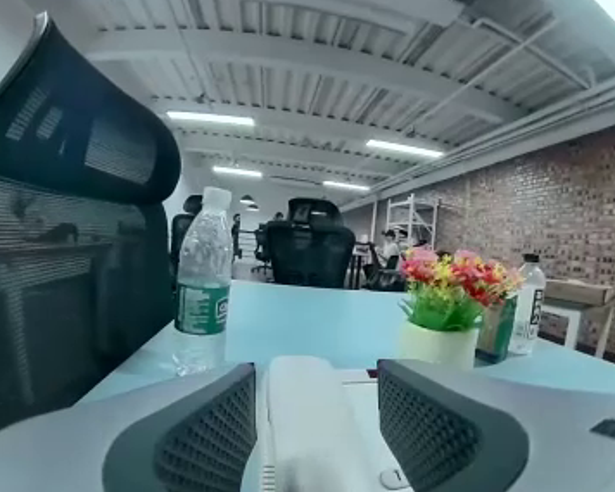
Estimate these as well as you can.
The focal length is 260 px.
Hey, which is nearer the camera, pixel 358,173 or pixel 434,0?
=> Between pixel 358,173 and pixel 434,0, the one closer to the camera is pixel 434,0.
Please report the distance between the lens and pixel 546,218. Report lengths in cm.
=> The range from the camera to pixel 546,218 is 263 cm.
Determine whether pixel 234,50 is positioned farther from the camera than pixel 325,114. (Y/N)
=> N
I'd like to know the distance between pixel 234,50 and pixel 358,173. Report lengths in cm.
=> Pixel 234,50 and pixel 358,173 are 300 cm apart.
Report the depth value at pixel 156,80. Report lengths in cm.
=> Along the camera's viewing axis, pixel 156,80 is 290 cm out.
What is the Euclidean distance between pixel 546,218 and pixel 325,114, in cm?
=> Pixel 546,218 and pixel 325,114 are 362 cm apart.
